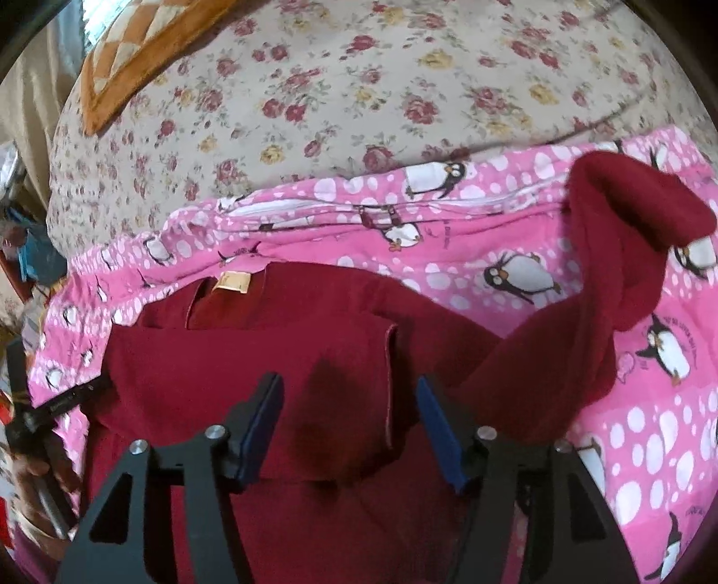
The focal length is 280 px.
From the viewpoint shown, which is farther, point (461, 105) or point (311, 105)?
point (311, 105)

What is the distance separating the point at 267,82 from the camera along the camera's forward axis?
0.211 meters

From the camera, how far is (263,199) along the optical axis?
8.64 inches

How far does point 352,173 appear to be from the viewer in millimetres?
206

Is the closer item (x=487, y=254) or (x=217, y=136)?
(x=487, y=254)

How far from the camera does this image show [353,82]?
0.619 ft

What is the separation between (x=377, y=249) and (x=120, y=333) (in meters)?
0.300

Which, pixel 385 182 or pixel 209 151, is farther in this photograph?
pixel 209 151

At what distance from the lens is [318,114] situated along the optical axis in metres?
0.204

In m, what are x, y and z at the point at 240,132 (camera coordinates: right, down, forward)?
(-0.110, -0.182, 0.230)

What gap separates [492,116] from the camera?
160 millimetres

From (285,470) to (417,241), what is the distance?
18.1cm

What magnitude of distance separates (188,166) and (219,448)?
32.3 cm

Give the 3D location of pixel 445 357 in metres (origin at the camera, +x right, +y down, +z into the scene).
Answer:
(0.053, 0.027, 0.138)

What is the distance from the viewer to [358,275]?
0.629 ft

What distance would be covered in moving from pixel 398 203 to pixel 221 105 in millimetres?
237

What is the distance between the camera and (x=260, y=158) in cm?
22.8

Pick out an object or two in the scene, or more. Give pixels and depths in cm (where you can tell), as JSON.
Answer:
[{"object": "orange checked cushion", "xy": [135, 50]}, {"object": "tan neck label", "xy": [234, 282], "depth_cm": 24.2}, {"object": "cream floral sheet", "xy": [359, 103], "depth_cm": 19.2}]
